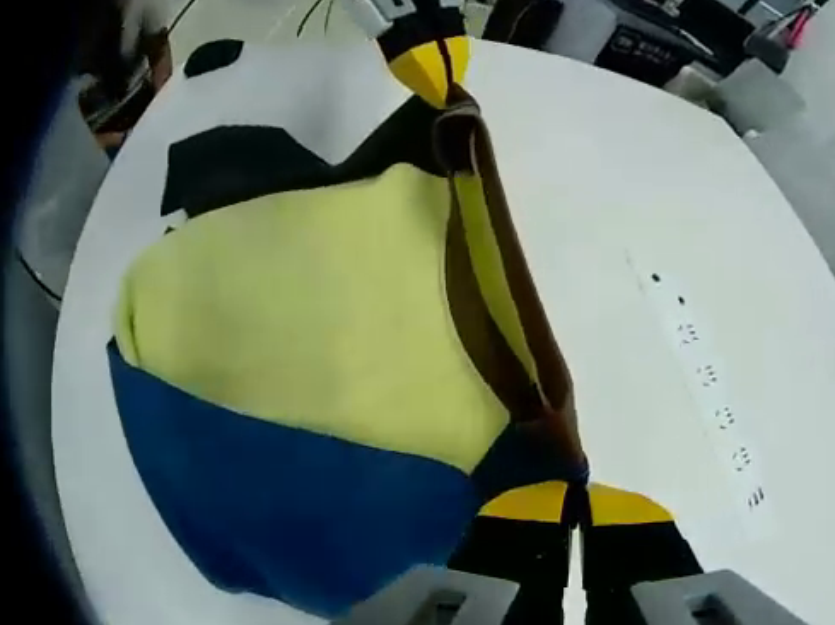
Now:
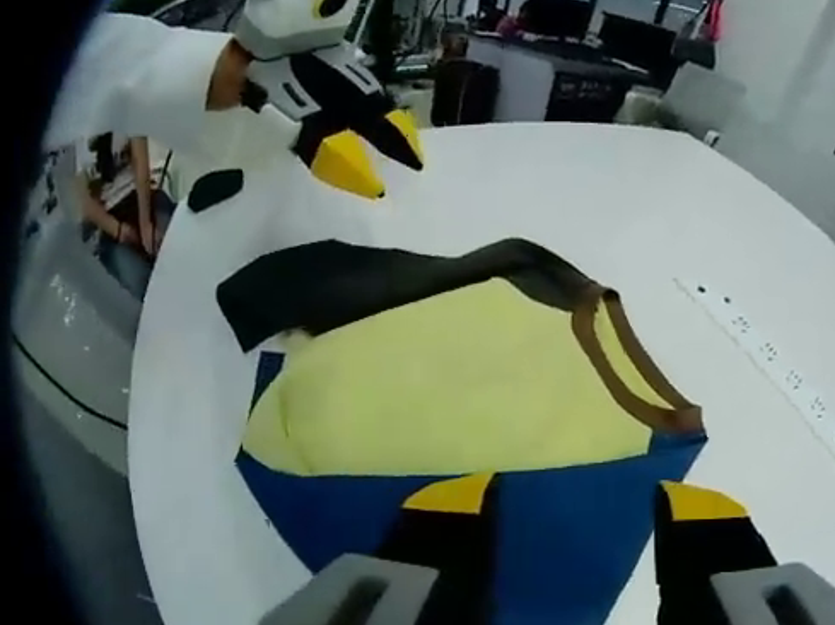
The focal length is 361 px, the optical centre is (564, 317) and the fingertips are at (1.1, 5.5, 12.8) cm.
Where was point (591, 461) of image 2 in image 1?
[415, 452]
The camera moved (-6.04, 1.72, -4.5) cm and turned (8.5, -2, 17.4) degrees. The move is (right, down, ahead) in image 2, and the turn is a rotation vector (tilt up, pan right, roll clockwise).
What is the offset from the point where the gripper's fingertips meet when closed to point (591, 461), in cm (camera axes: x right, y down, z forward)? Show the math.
Match in image 1: (415, 452)
Lens distortion: too large to triangulate
Depth: about 20.7 cm
Right of the camera: about 1.7 cm
Down from the camera: about 8.8 cm
From the fingertips = (right, down, depth) - fingertips = (1.7, 8.8, 20.7) - (1.1, 5.5, 12.8) = (0.6, 3.3, 7.9) cm
Between the fingers? no
